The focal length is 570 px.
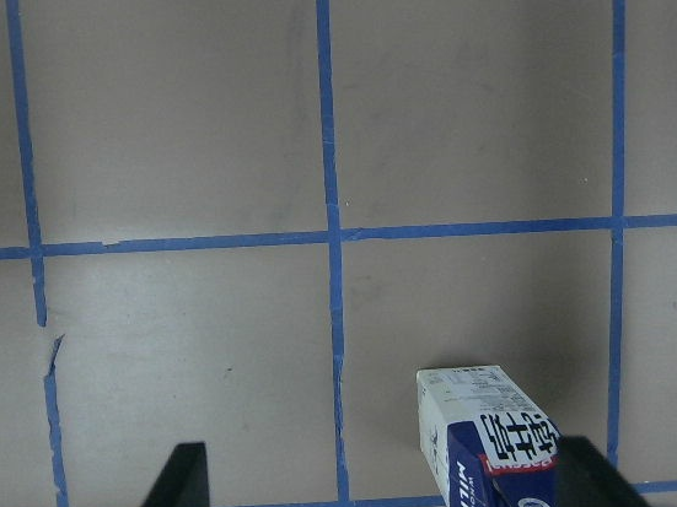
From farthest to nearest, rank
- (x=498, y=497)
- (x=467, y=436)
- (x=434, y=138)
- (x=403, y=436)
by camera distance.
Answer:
(x=403, y=436) → (x=434, y=138) → (x=467, y=436) → (x=498, y=497)

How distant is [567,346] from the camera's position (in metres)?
0.491

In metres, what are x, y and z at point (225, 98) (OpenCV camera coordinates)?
(-0.091, -0.124, 0.456)

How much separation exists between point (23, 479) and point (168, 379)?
0.157 m

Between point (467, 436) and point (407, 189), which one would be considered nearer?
point (467, 436)

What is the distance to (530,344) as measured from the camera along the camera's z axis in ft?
1.608

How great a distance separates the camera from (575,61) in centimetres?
45.9

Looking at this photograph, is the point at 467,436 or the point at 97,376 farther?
the point at 97,376

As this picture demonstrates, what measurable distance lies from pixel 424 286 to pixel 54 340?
0.314 m

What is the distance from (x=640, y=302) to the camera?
48.8cm

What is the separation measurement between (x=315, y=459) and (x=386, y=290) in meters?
0.161

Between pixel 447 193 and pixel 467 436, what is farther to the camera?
pixel 447 193

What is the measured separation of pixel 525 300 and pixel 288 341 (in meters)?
0.204

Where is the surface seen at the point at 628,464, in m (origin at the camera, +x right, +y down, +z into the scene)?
(0.256, 0.187, 0.507)

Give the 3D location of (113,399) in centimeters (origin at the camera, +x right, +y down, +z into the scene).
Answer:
(-19.1, 12.4, 48.7)

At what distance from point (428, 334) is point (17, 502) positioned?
386mm

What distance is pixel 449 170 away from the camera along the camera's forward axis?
1.536ft

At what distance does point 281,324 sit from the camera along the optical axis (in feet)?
1.582

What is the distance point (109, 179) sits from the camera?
46.2 centimetres

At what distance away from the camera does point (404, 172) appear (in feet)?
1.534

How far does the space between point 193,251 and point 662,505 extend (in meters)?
0.471

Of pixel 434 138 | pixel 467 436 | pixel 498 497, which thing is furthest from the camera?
pixel 434 138

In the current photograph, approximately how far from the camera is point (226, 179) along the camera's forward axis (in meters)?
0.465
